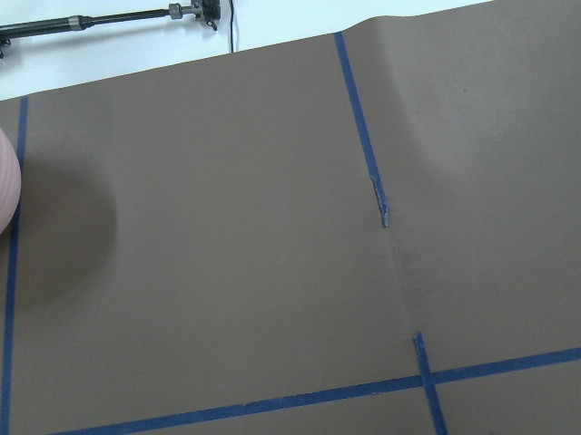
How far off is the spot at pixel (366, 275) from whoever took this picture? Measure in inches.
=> around 16.2 inches
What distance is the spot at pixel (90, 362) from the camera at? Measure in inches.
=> around 16.2 inches
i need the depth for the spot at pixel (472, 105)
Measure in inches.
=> around 18.0 inches
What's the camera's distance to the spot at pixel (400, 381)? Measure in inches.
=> around 14.9 inches
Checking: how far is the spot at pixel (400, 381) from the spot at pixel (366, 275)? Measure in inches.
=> around 4.0 inches
